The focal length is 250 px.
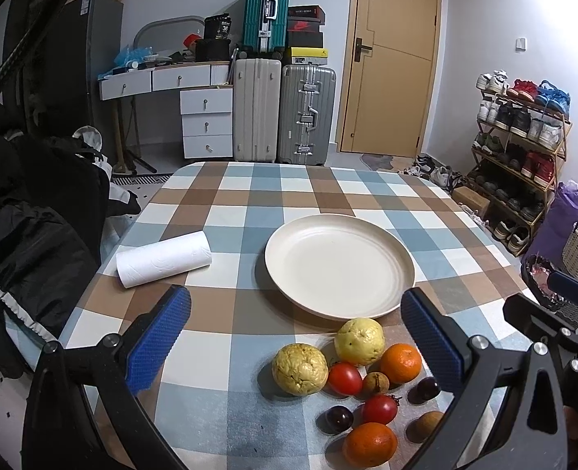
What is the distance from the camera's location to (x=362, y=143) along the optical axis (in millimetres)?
2623

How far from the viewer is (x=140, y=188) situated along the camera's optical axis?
5.627ft

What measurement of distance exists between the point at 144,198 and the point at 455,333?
1.93 metres

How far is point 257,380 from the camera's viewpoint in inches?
9.42

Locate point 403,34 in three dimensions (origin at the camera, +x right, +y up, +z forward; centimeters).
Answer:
(122.3, 209.9, 182.6)

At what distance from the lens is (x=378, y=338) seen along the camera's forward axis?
23.5cm

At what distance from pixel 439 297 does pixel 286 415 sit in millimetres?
291

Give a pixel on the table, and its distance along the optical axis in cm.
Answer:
[219,201], 52.7 cm

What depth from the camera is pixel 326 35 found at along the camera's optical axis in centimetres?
185.3

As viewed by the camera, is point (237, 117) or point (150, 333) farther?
point (237, 117)

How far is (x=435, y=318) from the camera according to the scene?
84mm

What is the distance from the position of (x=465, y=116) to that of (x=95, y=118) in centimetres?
341.7

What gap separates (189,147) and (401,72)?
7.573 feet

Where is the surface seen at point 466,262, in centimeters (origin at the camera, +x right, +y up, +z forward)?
(35.5, -6.3, 41.3)

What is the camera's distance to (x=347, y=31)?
6.015 ft

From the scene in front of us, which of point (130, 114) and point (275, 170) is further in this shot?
point (130, 114)

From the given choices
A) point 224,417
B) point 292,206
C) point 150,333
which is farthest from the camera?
point 292,206

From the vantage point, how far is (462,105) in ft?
6.22
